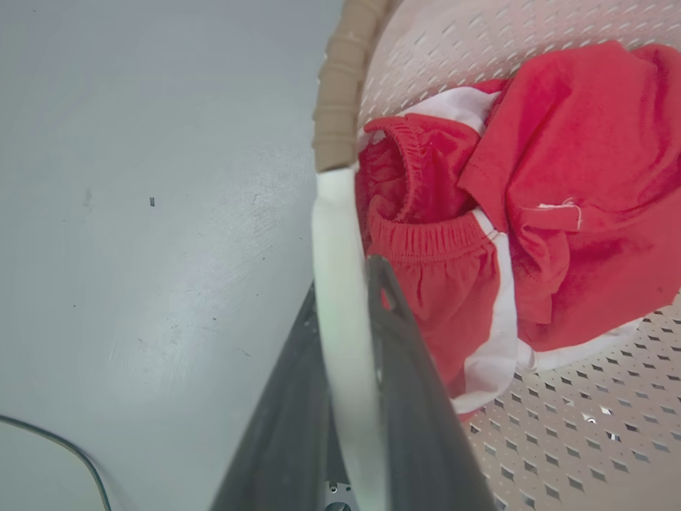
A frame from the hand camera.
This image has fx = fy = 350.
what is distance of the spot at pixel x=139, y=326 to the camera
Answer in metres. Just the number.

0.430

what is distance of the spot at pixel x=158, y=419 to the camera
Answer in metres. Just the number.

0.452

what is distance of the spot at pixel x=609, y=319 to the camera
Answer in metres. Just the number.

0.232

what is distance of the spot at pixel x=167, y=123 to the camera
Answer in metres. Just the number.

0.396

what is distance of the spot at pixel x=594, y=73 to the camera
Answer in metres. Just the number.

0.186

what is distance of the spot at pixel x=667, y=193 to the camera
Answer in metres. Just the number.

0.206

